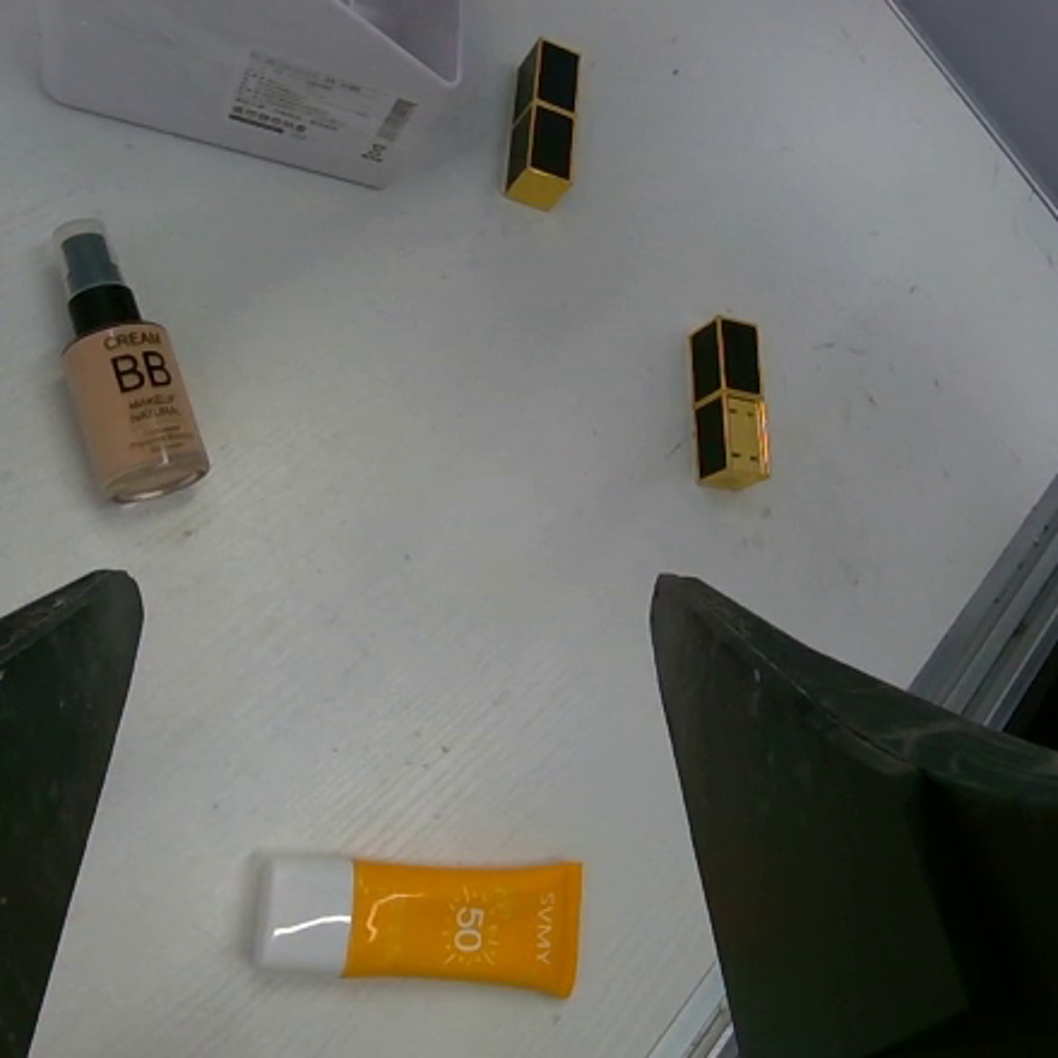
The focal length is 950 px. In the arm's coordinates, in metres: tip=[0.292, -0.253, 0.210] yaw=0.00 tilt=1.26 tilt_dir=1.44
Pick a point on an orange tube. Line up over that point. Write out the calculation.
Orange tube: at (419, 926)
Going straight down, the gripper lands at: (197, 720)
Offset right in the picture ≈ 0.074 m
Offset up in the picture ≈ -0.064 m
Picture right, in the arm's axes = (cos(yaw), sin(yaw)) = (cos(0.00), sin(0.00)) = (1.000, 0.000)
Picture up, in the arm's axes = (-sin(yaw), cos(yaw)) = (0.000, 1.000)
Move = offset right × picture right + offset up × picture up = 0.074 × (1.000, 0.000) + (-0.064) × (0.000, 1.000) = (0.074, -0.064) m
Goal = tip + move = (0.292, -0.253) + (0.074, -0.064) = (0.366, -0.317) m
Length of the move = √(0.074² + (-0.064)²) = 0.098 m
Lined up already (within 0.02 m)? 0.098 ≥ 0.02, so no
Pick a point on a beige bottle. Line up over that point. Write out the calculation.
Beige bottle: at (121, 385)
Going straight down, the gripper lands at: (197, 720)
Offset right in the picture ≈ -0.039 m
Offset up in the picture ≈ 0.099 m
Picture right, in the arm's axes = (cos(yaw), sin(yaw)) = (cos(0.00), sin(0.00)) = (1.000, 0.000)
Picture up, in the arm's axes = (-sin(yaw), cos(yaw)) = (0.000, 1.000)
Move = offset right × picture right + offset up × picture up = -0.039 × (1.000, 0.000) + 0.099 × (0.000, 1.000) = (-0.039, 0.099) m
Goal = tip + move = (0.292, -0.253) + (-0.039, 0.099) = (0.253, -0.154) m
Length of the move = √((-0.039)² + 0.099²) = 0.106 m
Lined up already (within 0.02 m)? 0.106 ≥ 0.02, so no
